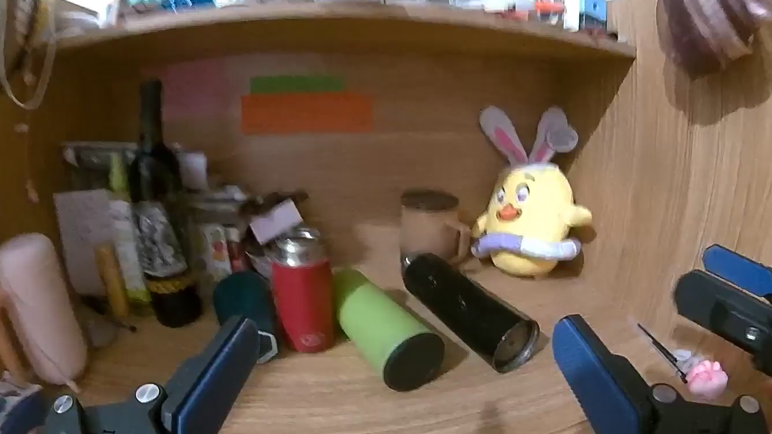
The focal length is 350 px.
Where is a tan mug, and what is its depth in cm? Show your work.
Pixel: (430, 225)
Edges: (400, 224), (467, 226)
Size in pixels = sqrt((467 - 400)**2 + (226 - 224)**2) = 67 px
Physical size ~ 10.3 cm
Depth = focal length * physical size / size in pixels = 350 * 10.3 / 67 = 53.8 cm
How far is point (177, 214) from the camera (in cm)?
34.1
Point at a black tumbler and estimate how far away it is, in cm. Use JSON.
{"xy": [494, 329], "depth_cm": 32.2}
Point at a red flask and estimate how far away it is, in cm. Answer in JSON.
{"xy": [302, 277], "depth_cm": 32.3}
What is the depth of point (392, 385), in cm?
29.6
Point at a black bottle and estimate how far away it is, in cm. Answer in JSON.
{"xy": [155, 184], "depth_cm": 31.4}
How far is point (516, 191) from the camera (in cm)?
51.6
